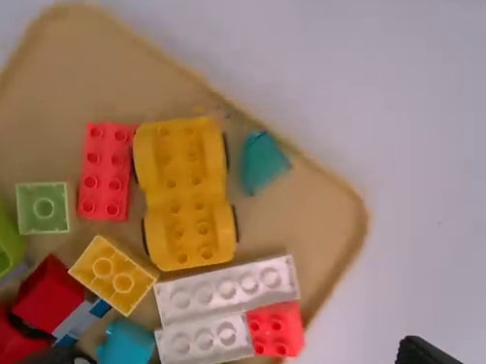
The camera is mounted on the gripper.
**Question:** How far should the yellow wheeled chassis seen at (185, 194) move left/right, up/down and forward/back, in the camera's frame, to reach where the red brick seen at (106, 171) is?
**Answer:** Left 5.5 cm, then up 1.7 cm, then forward 0.6 cm.

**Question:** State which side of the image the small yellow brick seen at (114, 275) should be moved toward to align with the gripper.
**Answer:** Right.

